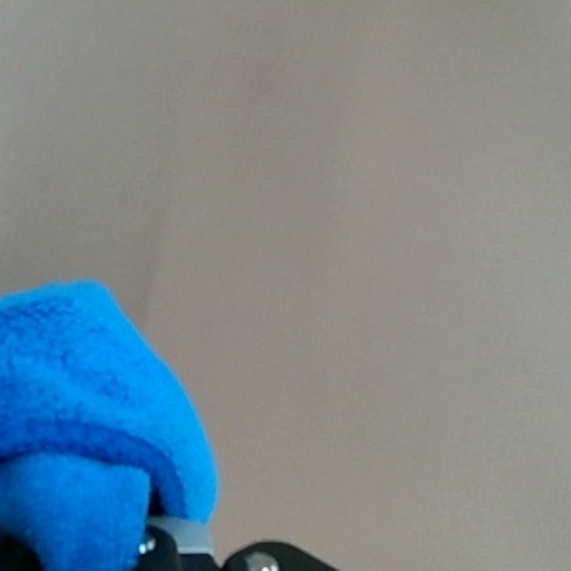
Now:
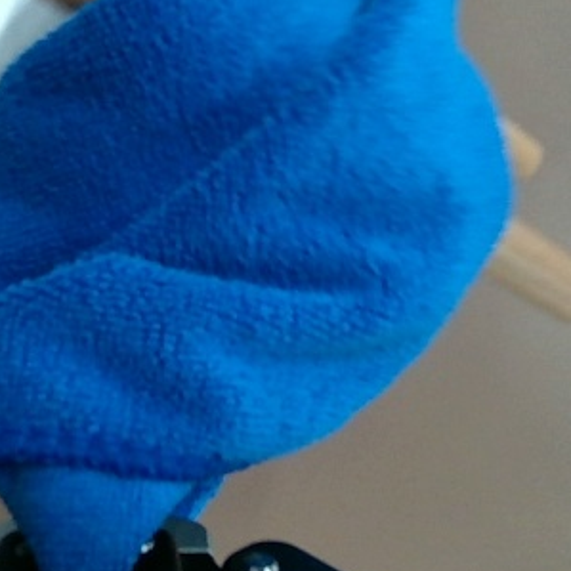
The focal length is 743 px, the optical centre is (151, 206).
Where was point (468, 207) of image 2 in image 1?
moved
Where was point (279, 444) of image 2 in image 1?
moved
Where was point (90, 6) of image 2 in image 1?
moved
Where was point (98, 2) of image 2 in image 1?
moved
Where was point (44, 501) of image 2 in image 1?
on the gripper
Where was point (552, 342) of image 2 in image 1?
out of view
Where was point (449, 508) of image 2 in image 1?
out of view
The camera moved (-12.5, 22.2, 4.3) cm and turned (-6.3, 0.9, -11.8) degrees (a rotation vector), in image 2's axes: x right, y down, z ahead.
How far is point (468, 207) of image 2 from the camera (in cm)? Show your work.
Match in image 1: it moved, so can't triangulate
Depth: about 10.6 cm
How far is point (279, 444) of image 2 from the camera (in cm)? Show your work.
Match in image 1: it moved, so can't triangulate
Depth: about 9.9 cm
